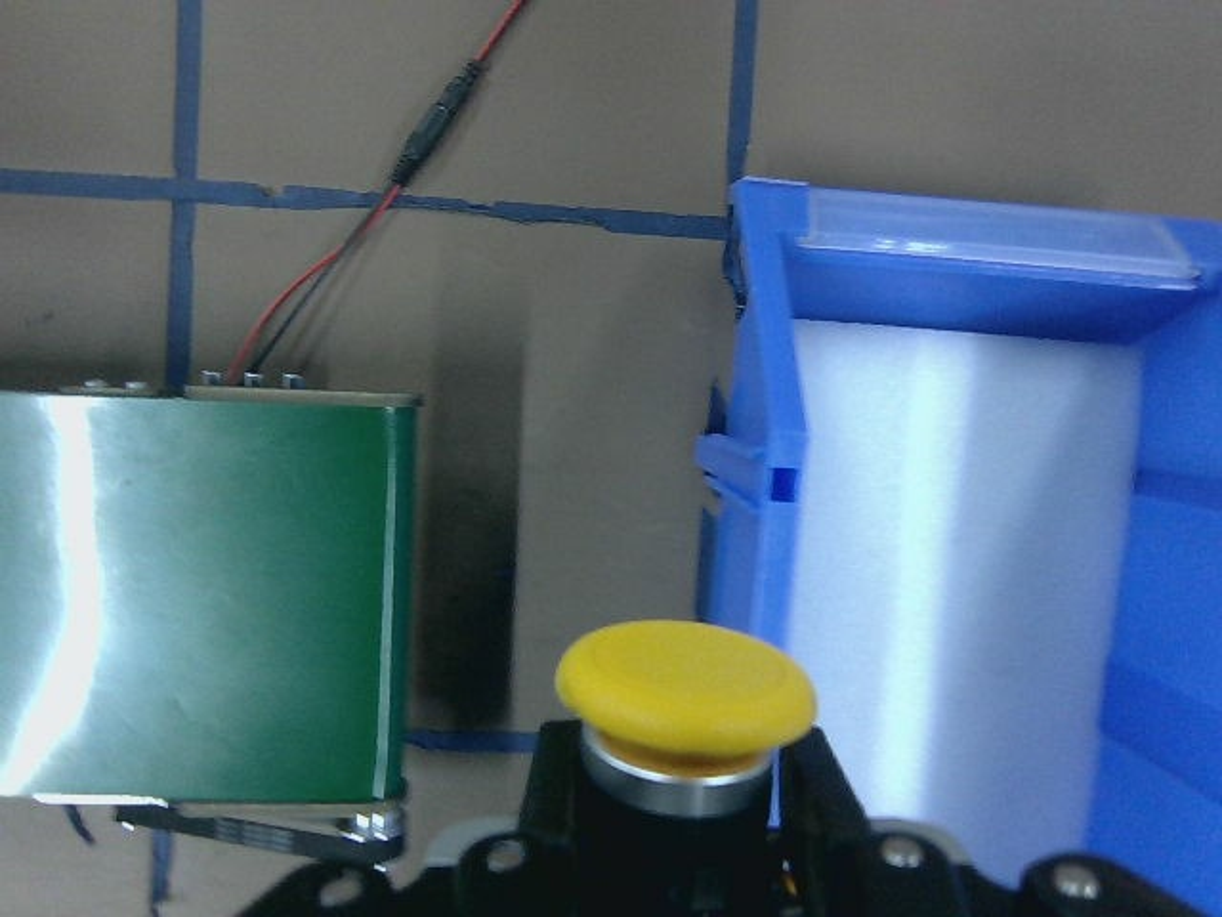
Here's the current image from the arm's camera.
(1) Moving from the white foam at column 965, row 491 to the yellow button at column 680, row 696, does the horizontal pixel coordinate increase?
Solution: No.
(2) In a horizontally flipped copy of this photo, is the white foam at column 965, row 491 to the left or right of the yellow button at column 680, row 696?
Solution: Left.
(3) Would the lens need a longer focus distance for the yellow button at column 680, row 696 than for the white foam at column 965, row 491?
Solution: No.
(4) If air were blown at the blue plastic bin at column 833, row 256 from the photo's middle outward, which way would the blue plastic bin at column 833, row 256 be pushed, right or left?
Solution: Right.
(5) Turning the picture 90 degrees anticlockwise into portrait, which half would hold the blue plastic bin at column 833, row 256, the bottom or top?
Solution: Top.
